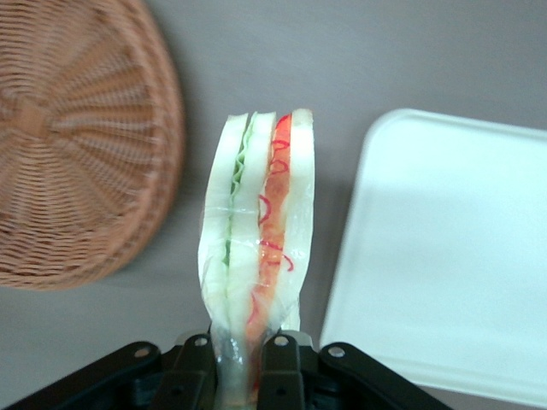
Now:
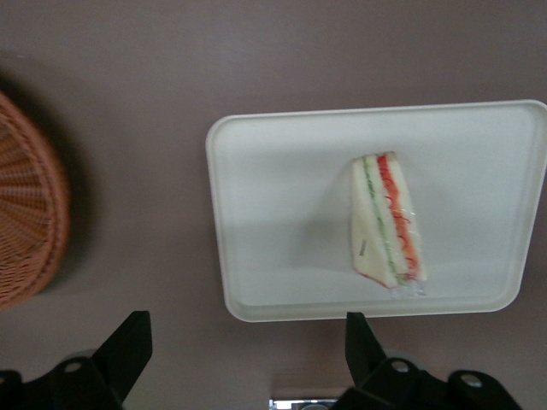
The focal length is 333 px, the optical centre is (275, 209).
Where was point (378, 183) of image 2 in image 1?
out of view
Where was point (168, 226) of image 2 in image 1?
hidden
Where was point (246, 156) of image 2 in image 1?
[408, 167]
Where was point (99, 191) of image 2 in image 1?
[209, 168]
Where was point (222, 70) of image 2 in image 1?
[416, 53]
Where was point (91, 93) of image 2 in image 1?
[242, 44]
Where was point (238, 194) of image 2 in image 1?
[382, 211]
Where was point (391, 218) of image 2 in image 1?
out of view
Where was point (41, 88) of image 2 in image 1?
[182, 23]
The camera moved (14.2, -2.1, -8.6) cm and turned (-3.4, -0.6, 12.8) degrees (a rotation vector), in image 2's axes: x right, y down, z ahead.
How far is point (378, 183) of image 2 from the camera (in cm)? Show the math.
Match in image 1: out of view, so can't triangulate
Estimated depth ≈ 35.3 cm
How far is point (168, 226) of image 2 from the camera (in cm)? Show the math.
Match in image 1: hidden, so can't triangulate
Estimated depth ≈ 40.7 cm
